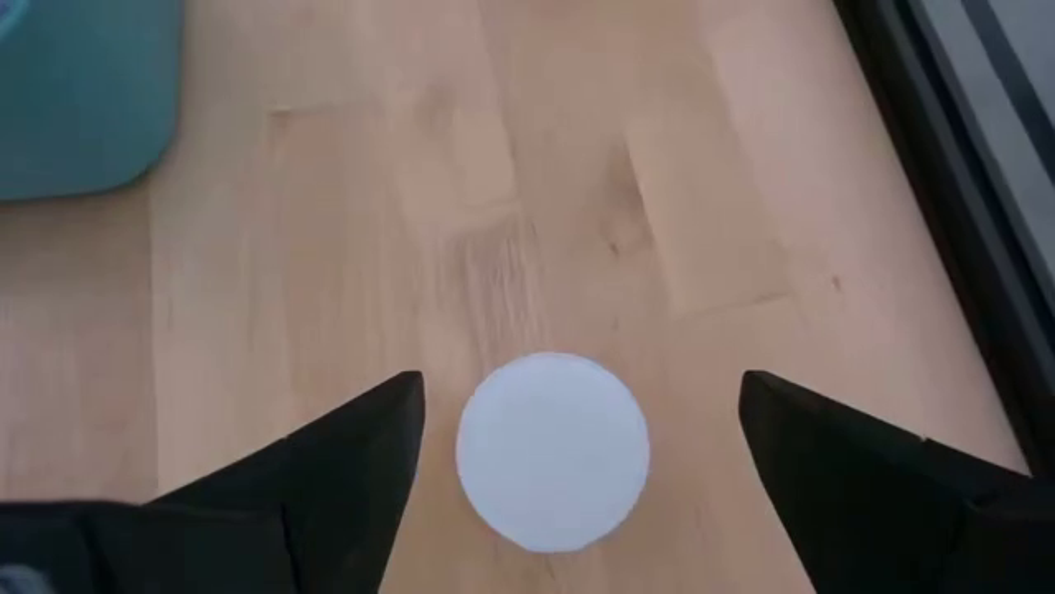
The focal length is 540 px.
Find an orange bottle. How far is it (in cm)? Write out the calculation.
Position in the image: (553, 449)
Edge pixels: (505, 366), (602, 537)
Size in the image = √((602 - 505)² + (537 - 366)²) = 197 px
Actual size ≈ 4.3 cm
Distance from the camera = focal length × actual size / size in the image = 540 × 4.3 / 197 = 11.8 cm
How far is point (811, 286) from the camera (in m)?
0.204
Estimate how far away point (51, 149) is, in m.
0.159
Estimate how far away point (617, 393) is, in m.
0.125
